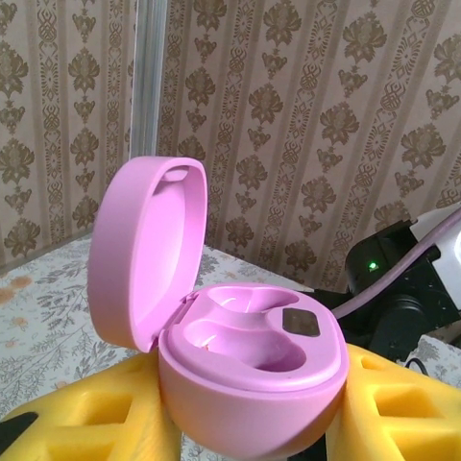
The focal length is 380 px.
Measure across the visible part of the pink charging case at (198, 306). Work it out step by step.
True size ≈ 5.9 cm
Edge pixels: (103, 197), (315, 440)
Size in pixels = √((315 - 103)² + (440 - 197)²) = 322 px
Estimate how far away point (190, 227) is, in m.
0.109
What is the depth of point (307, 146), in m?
0.683
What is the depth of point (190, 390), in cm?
6.5
